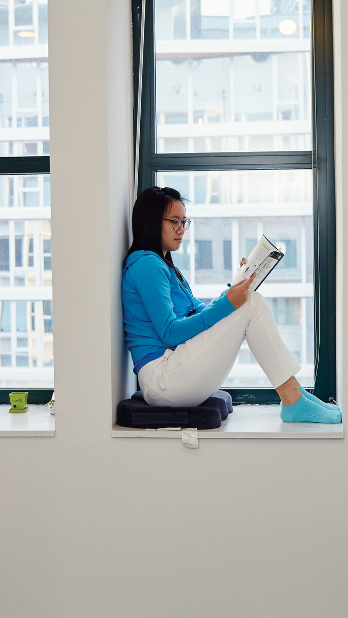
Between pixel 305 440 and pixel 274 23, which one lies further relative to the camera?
pixel 274 23

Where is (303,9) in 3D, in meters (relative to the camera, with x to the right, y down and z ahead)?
(0.48, -1.11, 2.01)

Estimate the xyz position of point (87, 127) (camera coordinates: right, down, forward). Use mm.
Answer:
(-255, -538, 1608)

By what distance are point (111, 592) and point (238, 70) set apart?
1853mm

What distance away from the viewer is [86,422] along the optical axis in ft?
5.35

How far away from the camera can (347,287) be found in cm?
160

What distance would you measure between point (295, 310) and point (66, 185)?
976mm

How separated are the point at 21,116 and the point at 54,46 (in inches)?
21.2

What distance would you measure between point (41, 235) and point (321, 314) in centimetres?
112

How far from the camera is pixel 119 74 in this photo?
182cm

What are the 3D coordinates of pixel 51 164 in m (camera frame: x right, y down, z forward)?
(-0.37, -0.43, 1.61)

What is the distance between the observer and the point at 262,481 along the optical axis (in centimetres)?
158

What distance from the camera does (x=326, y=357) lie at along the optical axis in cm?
203

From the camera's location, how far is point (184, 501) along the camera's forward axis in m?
1.60

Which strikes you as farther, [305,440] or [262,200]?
[262,200]

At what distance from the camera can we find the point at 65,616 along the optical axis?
64.9 inches

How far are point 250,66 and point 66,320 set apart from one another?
1.20 metres

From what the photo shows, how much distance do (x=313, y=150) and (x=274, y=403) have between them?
0.96 meters

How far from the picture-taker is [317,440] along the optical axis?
1577 millimetres

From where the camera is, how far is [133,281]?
1.73 m
